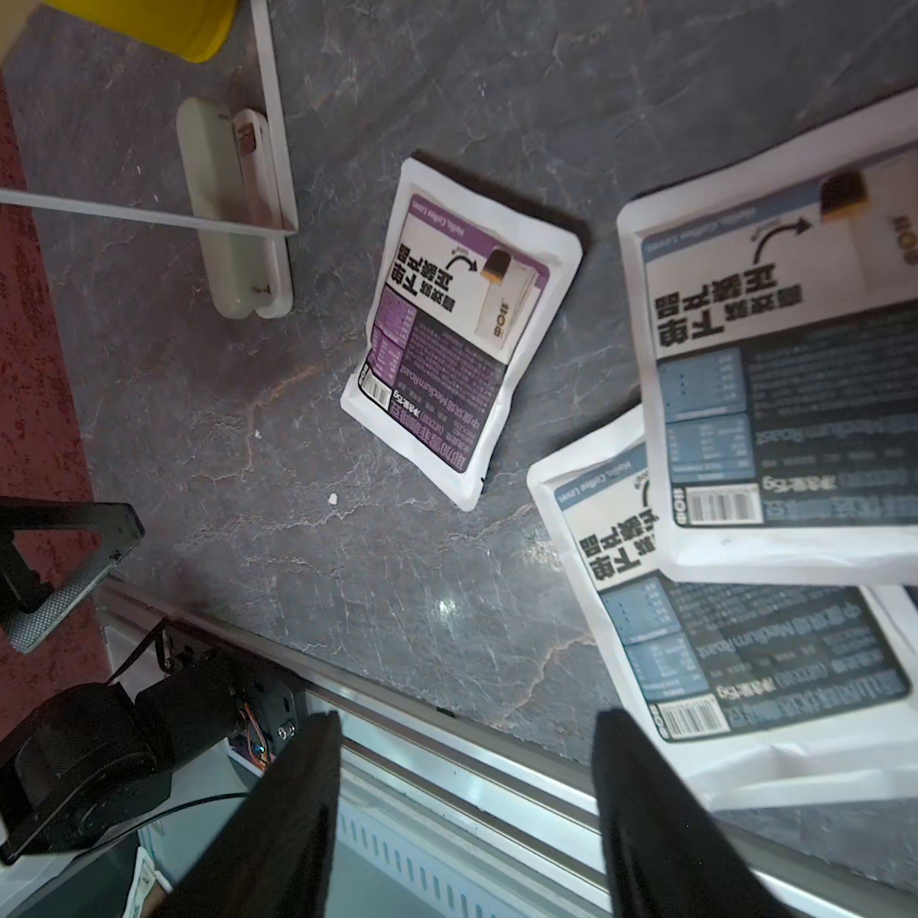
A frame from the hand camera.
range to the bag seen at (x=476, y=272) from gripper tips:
17.2 cm.
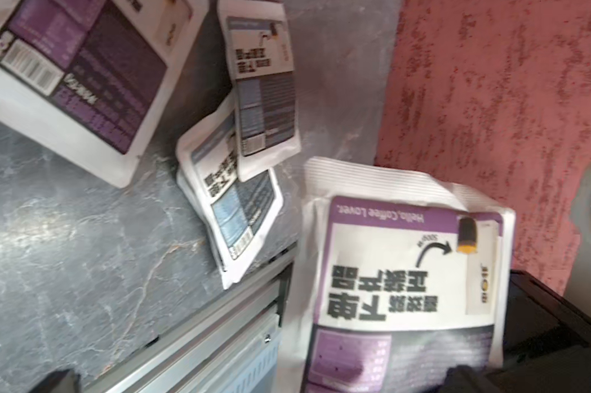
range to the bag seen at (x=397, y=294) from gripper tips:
5.6 cm.
